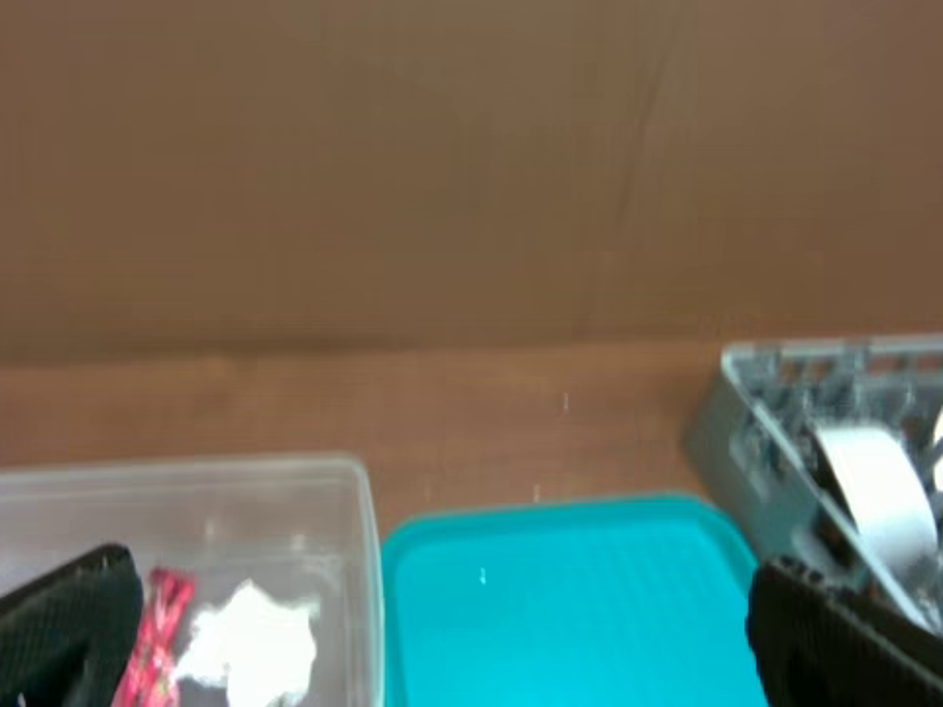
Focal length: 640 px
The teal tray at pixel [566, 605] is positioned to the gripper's right.
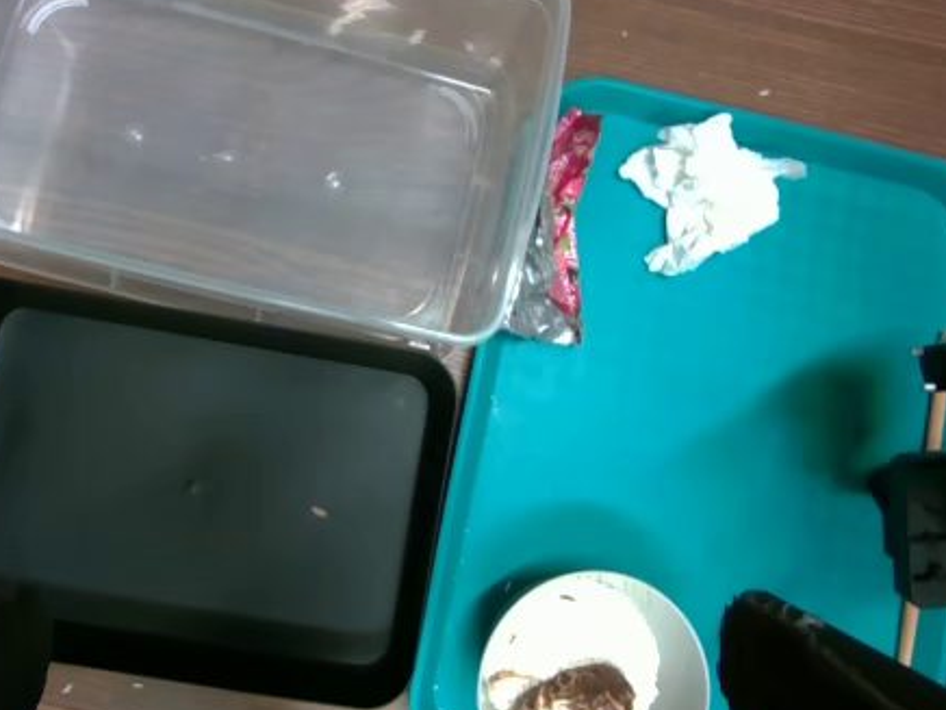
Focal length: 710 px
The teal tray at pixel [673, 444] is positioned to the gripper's right.
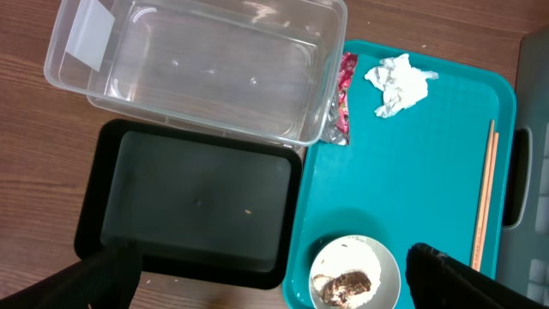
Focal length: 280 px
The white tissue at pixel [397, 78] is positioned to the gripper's right.
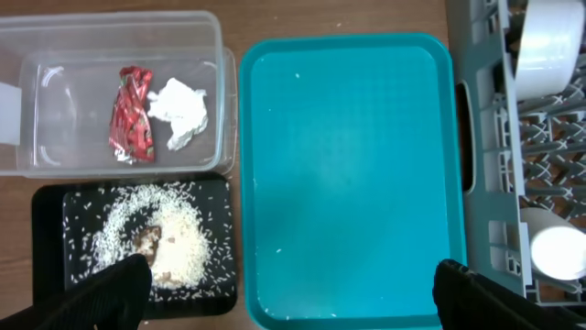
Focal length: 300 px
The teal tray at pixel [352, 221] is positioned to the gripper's right.
